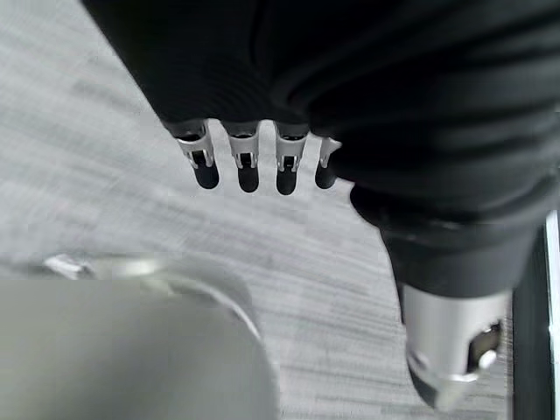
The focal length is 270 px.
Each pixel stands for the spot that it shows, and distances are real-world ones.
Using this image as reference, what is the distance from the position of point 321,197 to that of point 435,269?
705 millimetres

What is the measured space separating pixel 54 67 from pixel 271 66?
0.738 metres

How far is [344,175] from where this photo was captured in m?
0.061

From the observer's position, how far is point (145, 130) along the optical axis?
59.8 centimetres

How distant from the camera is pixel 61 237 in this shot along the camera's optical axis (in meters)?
0.512

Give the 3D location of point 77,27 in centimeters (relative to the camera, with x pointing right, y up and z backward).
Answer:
(-44.3, 42.2, -57.4)

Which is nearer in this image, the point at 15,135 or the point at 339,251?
the point at 15,135

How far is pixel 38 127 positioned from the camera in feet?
1.715

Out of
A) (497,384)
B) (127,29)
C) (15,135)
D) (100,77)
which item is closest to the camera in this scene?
(127,29)

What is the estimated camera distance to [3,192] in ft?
1.592

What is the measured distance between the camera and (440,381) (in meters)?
0.103

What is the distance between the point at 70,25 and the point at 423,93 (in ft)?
2.676

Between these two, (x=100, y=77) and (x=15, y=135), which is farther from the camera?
(x=100, y=77)

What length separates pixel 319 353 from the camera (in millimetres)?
689

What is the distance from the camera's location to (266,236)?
2.220 ft

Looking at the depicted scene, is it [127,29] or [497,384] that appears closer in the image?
[127,29]

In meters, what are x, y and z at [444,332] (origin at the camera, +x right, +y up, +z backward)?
(0.042, -0.028, -0.072)

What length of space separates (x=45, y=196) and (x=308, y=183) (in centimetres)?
56.9

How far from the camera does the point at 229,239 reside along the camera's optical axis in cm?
63.8

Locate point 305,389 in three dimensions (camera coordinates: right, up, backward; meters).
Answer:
(0.048, -0.395, -0.658)

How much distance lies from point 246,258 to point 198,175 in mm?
490

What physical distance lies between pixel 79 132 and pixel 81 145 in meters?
0.028

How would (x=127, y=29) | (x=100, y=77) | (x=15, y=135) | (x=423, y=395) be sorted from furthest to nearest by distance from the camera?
1. (x=100, y=77)
2. (x=15, y=135)
3. (x=423, y=395)
4. (x=127, y=29)
